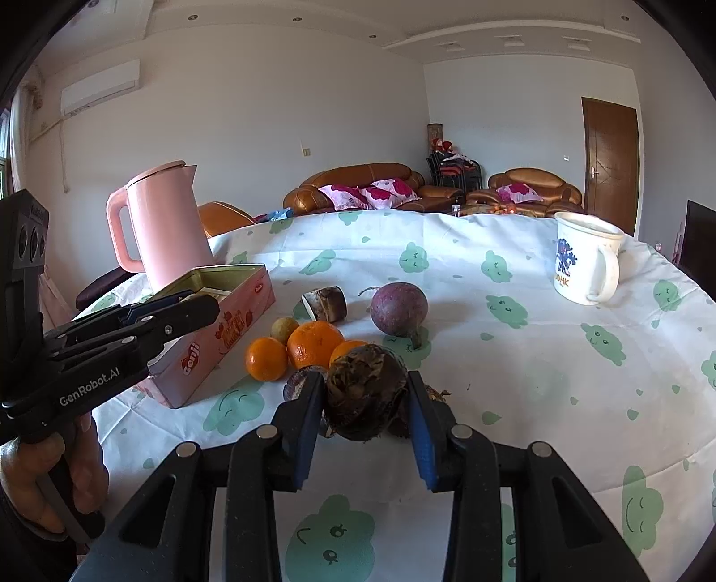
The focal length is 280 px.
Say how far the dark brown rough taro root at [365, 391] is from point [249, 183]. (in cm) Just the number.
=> 281
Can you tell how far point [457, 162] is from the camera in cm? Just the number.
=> 348
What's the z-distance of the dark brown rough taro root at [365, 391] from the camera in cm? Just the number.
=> 10
